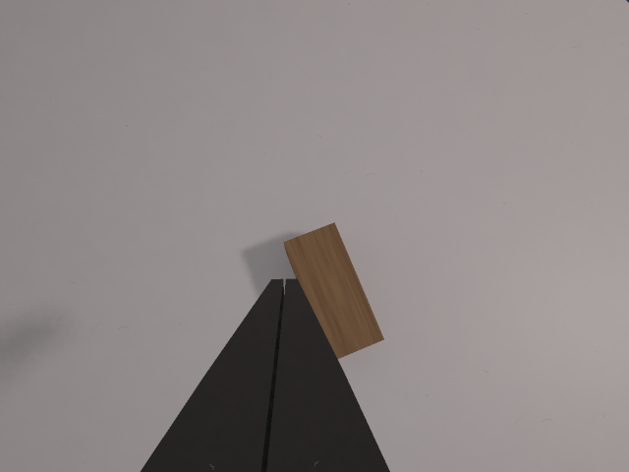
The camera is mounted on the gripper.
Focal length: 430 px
Operator: How much distance lies between the block at (333, 289) and the point at (465, 106), point to point (inches)?
Robot: The distance is about 7.7 inches.
Operator: which of the point at (538, 84) and the block at (333, 289) does the camera see from farther away
Robot: The point at (538, 84) is deeper.
Operator: The point at (8, 131) — depth (inches)?
Robot: 13.5 inches from the camera.
Operator: Guess how far the point at (1, 411) is from the lens. I need it in inches.
Robot: Estimated at 11.6 inches.
